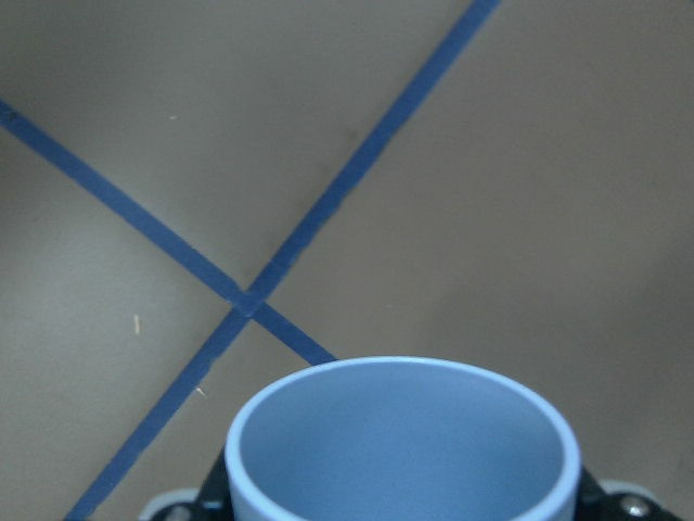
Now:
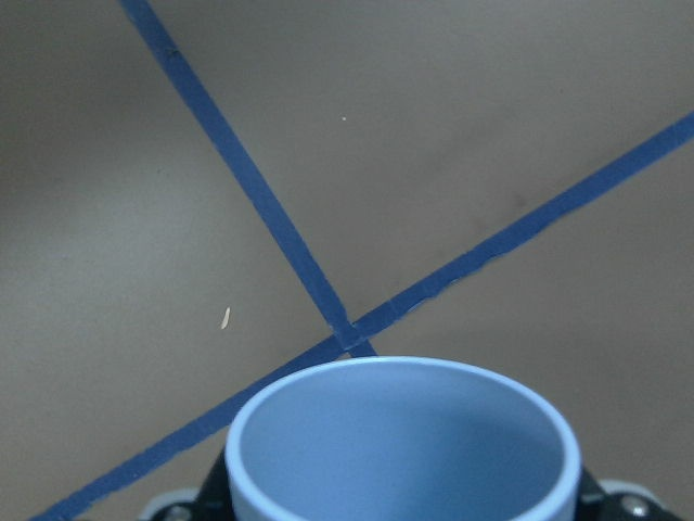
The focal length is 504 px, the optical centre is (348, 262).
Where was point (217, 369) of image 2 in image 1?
[146, 370]
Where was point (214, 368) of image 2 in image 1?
[143, 370]
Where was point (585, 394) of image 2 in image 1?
[474, 283]
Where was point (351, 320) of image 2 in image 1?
[244, 289]
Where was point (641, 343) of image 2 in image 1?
[508, 220]
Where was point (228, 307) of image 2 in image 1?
[135, 315]
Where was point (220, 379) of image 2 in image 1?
[152, 378]
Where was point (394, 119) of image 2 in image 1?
[216, 103]
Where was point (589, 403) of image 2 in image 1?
[481, 289]
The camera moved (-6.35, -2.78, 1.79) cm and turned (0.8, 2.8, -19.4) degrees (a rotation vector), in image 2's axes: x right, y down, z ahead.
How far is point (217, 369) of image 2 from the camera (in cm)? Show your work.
In image 1: (146, 370)
Lens distortion: small
With the camera's turn undone = (146, 370) rotated by (-0.8, -2.8, 19.4) degrees = (90, 300)
Disparity in x = 90 - 217 = -127 px
Pixels from centre = 90 - 348 = -258 px
Depth = (focal length * move right - pixels from centre * move ahead) / disparity = (504 * (-6.35) - (-258) * 1.79) / (-127) = (-3200.4 - (-461.82)) / (-127) = -2738.58 / (-127) = 21.6 cm
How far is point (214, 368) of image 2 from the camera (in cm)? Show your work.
In image 1: (143, 370)
Lens distortion: small
With the camera's turn undone = (143, 370) rotated by (-0.8, -2.8, 19.4) degrees = (87, 299)
Disparity in x = 87 - 214 = -127 px
Pixels from centre = 87 - 348 = -261 px
Depth = (focal length * move right - pixels from centre * move ahead) / disparity = (504 * (-6.35) - (-261) * 1.79) / (-127) = (-3200.4 - (-467.19)) / (-127) = -2733.21 / (-127) = 21.5 cm
